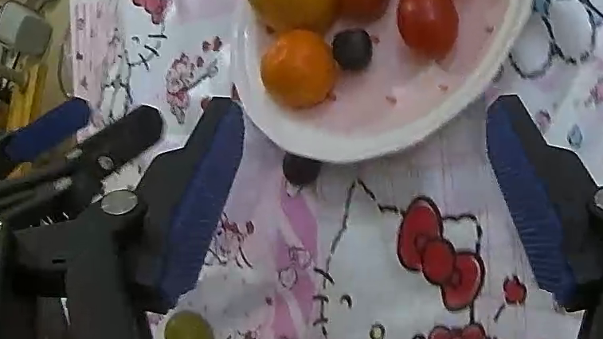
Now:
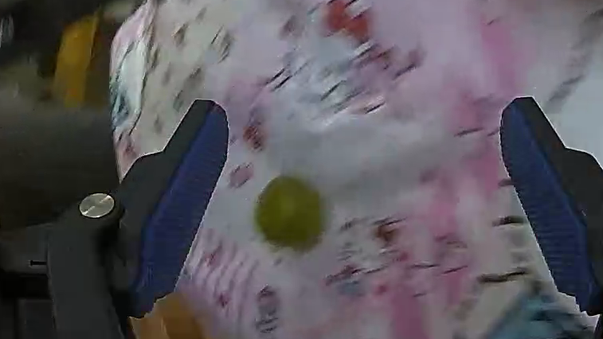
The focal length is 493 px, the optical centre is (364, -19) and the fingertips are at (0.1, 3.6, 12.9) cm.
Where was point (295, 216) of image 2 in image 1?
[193, 337]
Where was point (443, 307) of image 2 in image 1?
out of view
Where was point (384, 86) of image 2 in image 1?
[234, 246]
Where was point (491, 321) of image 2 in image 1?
out of view
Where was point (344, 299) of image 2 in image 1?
out of view
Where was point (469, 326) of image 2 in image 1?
out of view
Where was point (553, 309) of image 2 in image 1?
out of view
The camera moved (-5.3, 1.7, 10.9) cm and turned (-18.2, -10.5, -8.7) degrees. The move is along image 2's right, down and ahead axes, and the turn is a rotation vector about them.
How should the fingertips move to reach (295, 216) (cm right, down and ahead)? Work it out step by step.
Same point in image 1: (193, 337)
Lens distortion: too large to triangulate
Depth by eye ~ 18.6 cm
Right of the camera ~ -2.8 cm
Down from the camera ~ 9.7 cm
From the fingertips = (right, down, depth) - fingertips = (-2.8, 9.7, 18.6) - (0.1, 3.6, 12.9) = (-2.9, 6.1, 5.7) cm
If I closed now, would that point be between the fingertips? no
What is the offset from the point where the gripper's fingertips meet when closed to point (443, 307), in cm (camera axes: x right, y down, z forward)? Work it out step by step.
Same point in image 1: out of view, so can't triangulate
Depth by eye ~ 15.0 cm
Right of the camera ~ 2.9 cm
Down from the camera ~ 12.0 cm
From the fingertips = (right, down, depth) - fingertips = (2.9, 12.0, 15.0) - (0.1, 3.6, 12.9) = (2.8, 8.4, 2.1) cm
If I closed now, would that point be between the fingertips? no
